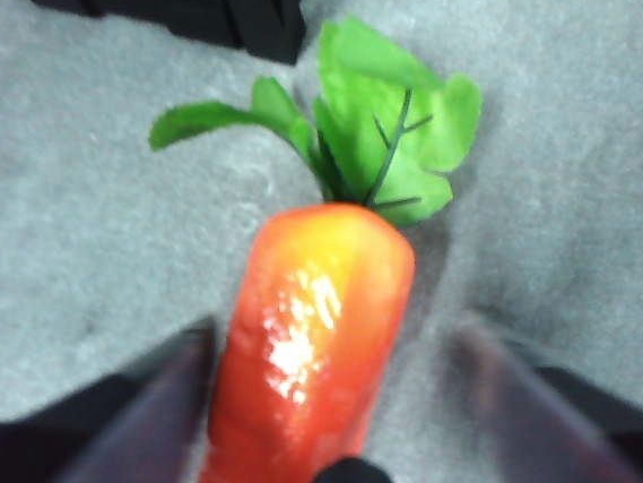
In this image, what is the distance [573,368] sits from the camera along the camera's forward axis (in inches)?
5.14

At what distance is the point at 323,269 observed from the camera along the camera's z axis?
0.347ft

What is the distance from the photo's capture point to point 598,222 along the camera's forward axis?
0.451ft

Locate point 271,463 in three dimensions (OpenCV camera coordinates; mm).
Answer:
(-10, 44, 104)

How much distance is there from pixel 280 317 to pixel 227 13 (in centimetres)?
9.5

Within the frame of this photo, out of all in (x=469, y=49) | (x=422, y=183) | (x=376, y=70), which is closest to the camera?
(x=376, y=70)

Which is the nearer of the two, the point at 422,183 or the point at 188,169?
the point at 422,183

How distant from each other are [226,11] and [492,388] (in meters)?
0.125

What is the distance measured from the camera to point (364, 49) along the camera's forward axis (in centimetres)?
10.6

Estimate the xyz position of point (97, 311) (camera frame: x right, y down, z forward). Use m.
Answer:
(-0.066, 0.021, 0.154)

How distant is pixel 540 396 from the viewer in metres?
0.092

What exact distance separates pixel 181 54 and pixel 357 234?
0.332ft

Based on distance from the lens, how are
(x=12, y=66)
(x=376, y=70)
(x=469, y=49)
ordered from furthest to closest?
(x=12, y=66) > (x=469, y=49) > (x=376, y=70)

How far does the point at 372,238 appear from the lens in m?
0.108

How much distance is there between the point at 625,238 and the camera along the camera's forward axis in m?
0.135

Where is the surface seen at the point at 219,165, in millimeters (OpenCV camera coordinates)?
(-31, -23, 158)

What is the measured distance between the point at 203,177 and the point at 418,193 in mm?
69

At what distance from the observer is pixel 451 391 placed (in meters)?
0.134

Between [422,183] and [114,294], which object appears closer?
[422,183]

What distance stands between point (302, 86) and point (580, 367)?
11.3 cm

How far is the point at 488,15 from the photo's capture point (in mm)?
155

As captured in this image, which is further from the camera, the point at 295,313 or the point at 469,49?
the point at 469,49

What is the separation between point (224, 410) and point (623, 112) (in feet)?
0.437
